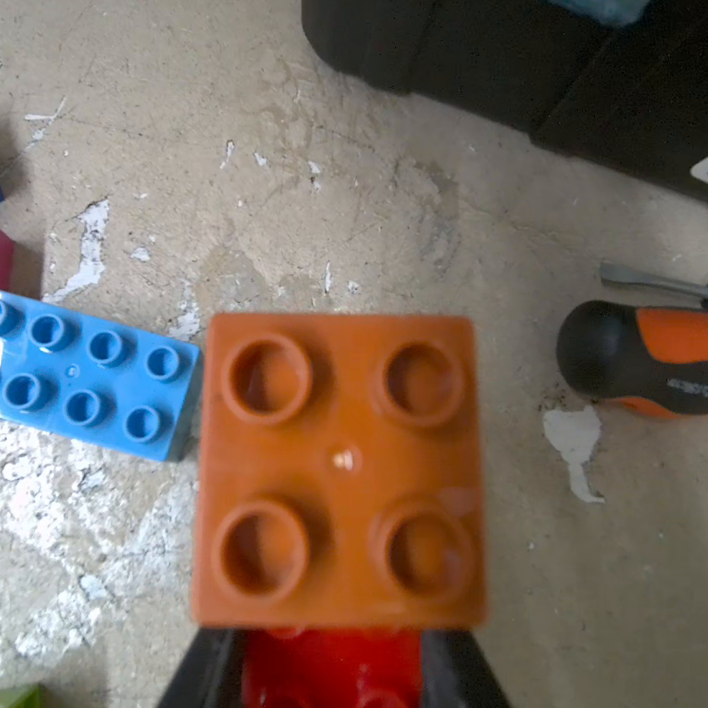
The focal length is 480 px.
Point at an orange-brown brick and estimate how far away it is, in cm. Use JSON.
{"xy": [338, 514], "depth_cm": 5.1}
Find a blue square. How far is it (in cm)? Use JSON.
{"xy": [75, 375], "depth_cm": 13.1}
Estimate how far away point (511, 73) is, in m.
0.163
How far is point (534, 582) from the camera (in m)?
0.149
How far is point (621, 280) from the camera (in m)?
0.178
